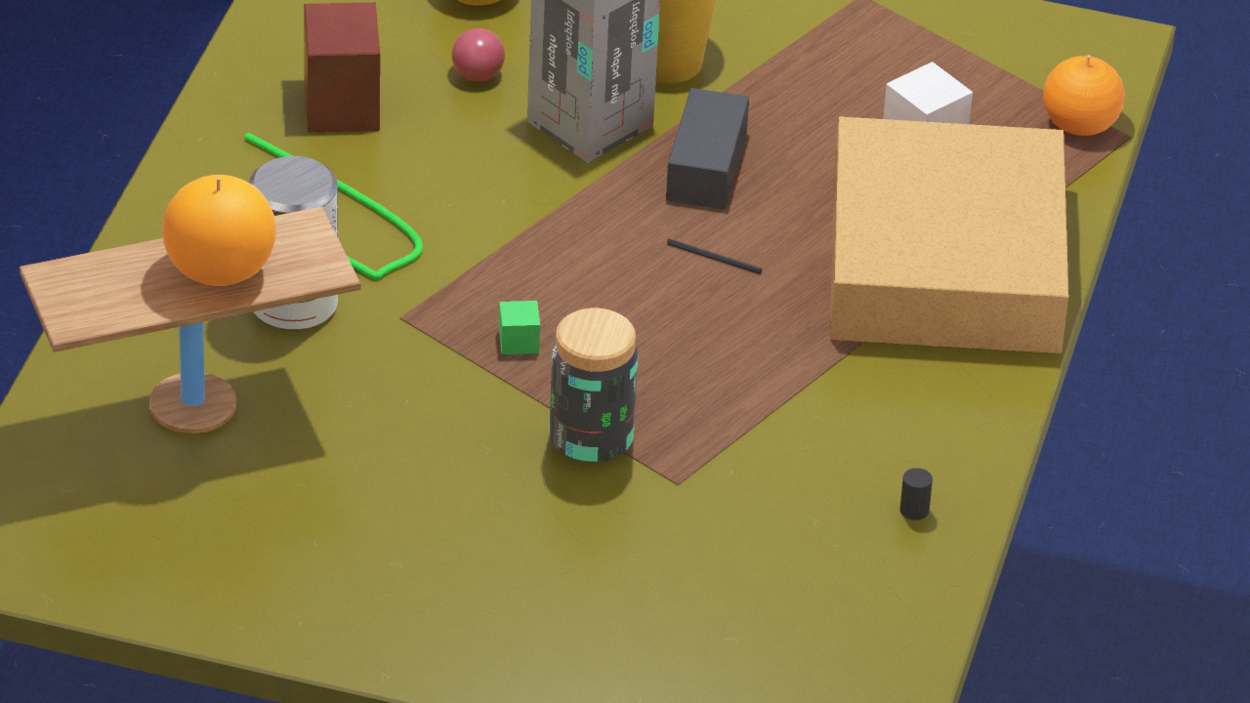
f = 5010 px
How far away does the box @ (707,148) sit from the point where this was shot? 3.90 metres
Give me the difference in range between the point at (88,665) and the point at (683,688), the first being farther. 1.02 metres
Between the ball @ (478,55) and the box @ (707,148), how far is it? 0.22 metres
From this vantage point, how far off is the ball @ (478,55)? 3.98 metres
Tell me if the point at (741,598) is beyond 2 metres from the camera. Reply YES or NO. YES
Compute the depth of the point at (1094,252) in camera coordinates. 3.88 metres
